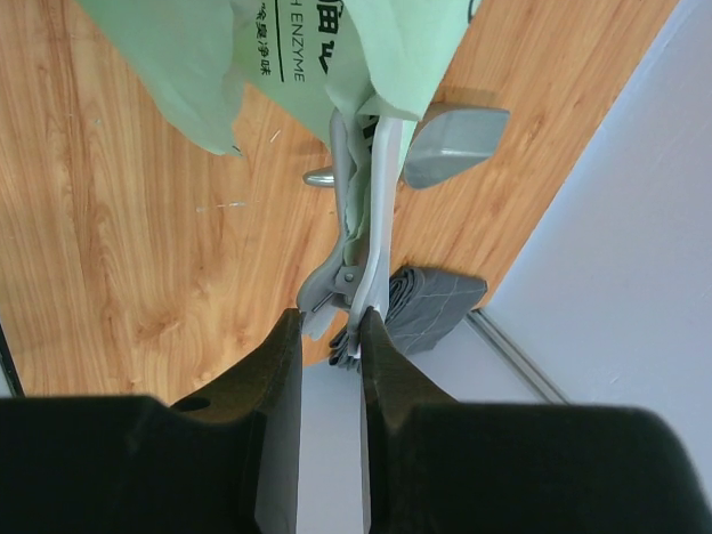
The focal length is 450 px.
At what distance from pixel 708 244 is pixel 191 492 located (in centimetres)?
70.8

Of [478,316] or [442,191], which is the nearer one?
[442,191]

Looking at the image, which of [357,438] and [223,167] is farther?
[223,167]

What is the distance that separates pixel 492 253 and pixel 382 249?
614mm

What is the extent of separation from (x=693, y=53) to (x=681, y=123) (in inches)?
3.27

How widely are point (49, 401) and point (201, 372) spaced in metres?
0.51

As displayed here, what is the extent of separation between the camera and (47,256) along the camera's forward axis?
31.4 centimetres

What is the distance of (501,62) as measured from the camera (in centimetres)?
43.2

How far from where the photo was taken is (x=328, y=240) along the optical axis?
1.544 ft

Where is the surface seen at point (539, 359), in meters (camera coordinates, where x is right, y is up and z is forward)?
(0.330, -0.167, 0.798)

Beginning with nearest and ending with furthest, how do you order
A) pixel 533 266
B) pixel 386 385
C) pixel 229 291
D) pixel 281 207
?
pixel 386 385 → pixel 281 207 → pixel 229 291 → pixel 533 266

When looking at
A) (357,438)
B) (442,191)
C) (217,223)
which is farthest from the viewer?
(442,191)

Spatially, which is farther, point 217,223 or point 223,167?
point 217,223

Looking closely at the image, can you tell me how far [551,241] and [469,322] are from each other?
23.2cm

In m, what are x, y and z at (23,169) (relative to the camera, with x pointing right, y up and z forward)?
(-0.205, 0.060, 0.269)

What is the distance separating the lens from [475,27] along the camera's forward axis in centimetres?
38.6

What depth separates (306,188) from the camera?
0.41 m

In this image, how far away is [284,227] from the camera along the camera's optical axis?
16.69 inches

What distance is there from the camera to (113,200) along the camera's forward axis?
0.31 m

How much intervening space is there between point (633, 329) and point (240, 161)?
617 millimetres

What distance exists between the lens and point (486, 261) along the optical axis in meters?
0.72

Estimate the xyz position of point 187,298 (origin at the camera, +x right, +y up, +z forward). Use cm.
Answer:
(-15.8, -2.9, 41.7)

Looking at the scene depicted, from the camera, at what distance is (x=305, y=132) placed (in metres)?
0.36
